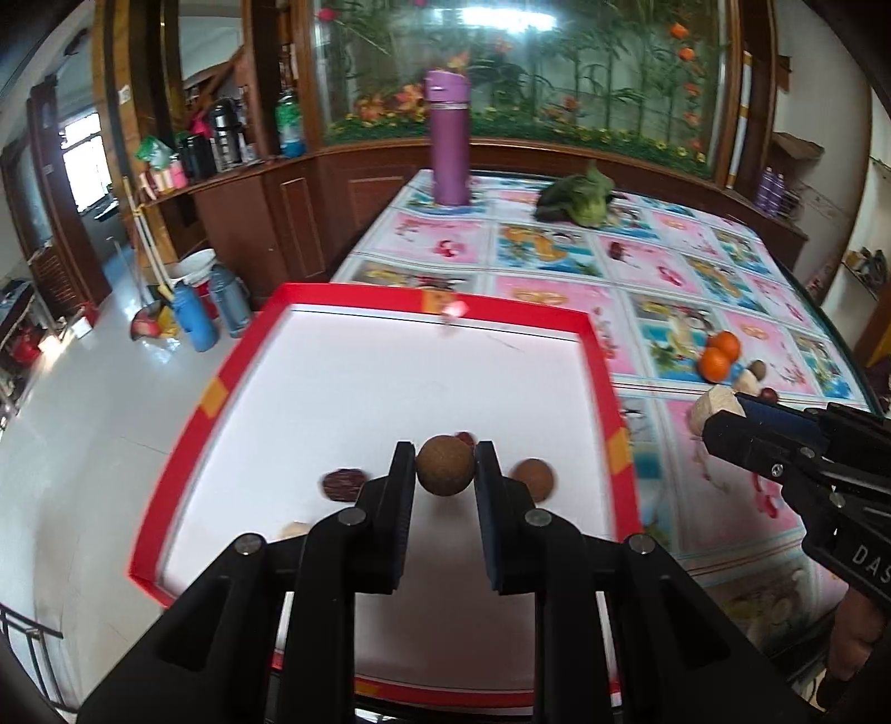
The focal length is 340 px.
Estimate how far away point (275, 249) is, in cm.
131.4
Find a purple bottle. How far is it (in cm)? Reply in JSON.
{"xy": [446, 89], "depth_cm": 36.5}
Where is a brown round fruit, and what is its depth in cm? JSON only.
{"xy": [444, 461], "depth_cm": 10.8}
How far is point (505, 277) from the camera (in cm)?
34.6
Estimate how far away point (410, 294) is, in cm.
26.9
